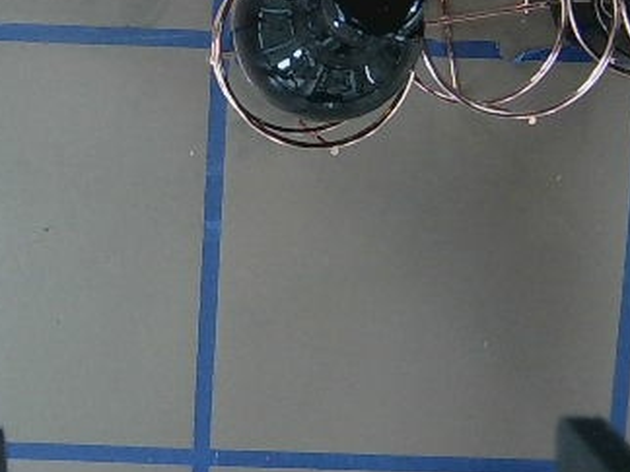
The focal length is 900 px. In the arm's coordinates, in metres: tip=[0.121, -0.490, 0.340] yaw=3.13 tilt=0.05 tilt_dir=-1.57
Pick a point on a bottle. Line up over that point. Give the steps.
Bottle: at (327, 24)
Where the gripper would land: (233, 192)
Gap right in the image ≈ 0.021 m
Gap up in the image ≈ 0.079 m
Image right, in the arm's axes = (cos(yaw), sin(yaw)) = (cos(3.13), sin(3.13)) = (-1.000, 0.012)
Image up, in the arm's axes = (-sin(yaw), cos(yaw)) = (-0.012, -1.000)
Move = gap right × image right + gap up × image up = 0.021 × (-1.000, 0.012) + 0.079 × (-0.012, -1.000) = (-0.022, -0.079) m
New position = tip + move = (0.121, -0.490) + (-0.022, -0.079) = (0.099, -0.569) m
Distance to move = √((-0.022)² + (-0.079)²) = 0.082 m
Already lined up (within 0.02 m)? 0.082 ≥ 0.02, so no
